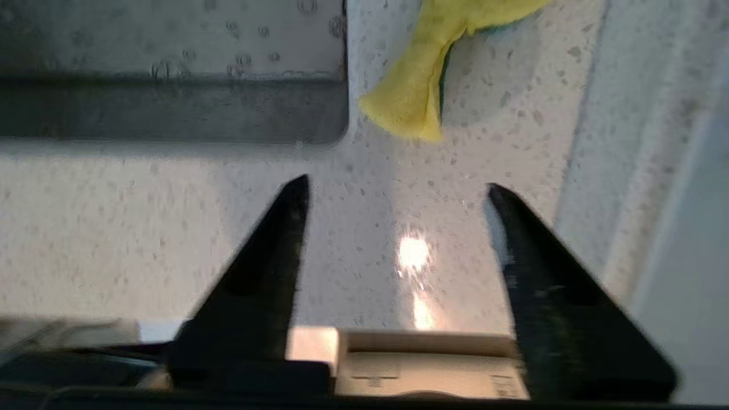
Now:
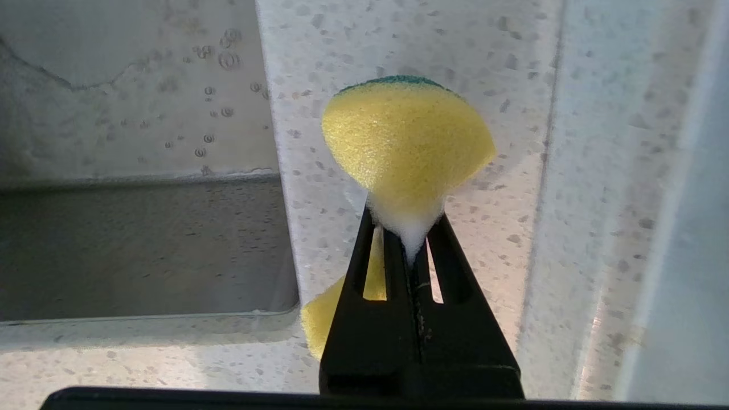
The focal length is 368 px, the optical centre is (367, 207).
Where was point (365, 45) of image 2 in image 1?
out of view
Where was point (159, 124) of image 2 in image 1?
[196, 14]
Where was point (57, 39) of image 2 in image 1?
out of view
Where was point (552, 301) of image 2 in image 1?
[612, 110]
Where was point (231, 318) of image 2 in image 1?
[275, 143]
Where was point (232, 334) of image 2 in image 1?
[277, 153]
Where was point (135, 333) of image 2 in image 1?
[179, 148]
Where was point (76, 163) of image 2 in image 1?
[111, 50]
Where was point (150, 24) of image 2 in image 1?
out of view
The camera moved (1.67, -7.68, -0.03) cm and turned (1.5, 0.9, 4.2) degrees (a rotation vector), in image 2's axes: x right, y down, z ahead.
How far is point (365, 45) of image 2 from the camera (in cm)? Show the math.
In image 1: out of view, so can't triangulate
Depth ≈ 12.6 cm
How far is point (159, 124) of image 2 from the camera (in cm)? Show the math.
In image 1: (196, 14)
Lens distortion: small
Without the rotation = (196, 14) rotated by (-1.5, -0.9, -4.2) degrees = (178, 38)
Shift in y = 38 − 124 = -86 px
Pixels from centre = 38 − 207 = -169 px
Depth = (focal length × move down − pixels from centre × move ahead) ÷ shift = (368 × (-7.68) − (-169) × (-0.03)) ÷ (-86) = (-2826.24 − 5.07) ÷ (-86) = -2831.31 ÷ (-86) = 32.9 cm
